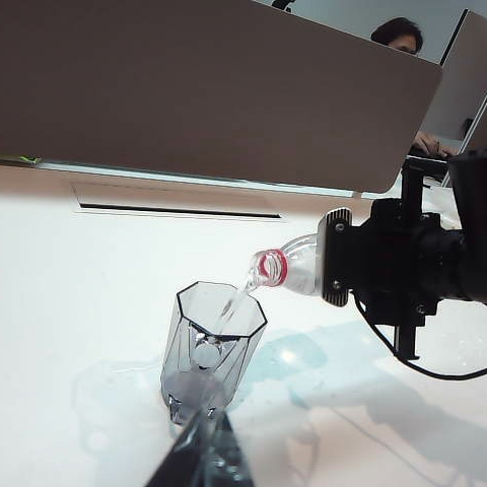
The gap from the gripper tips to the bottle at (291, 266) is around 32 cm.
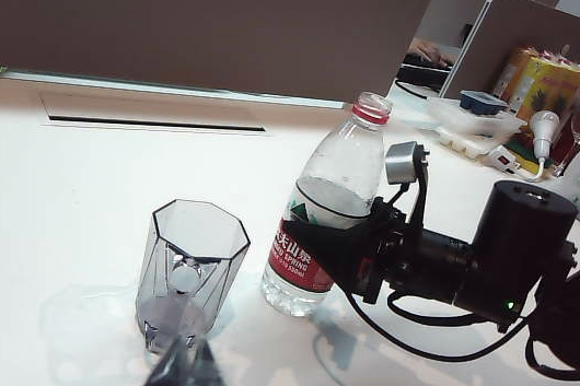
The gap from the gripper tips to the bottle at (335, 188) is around 34 cm.
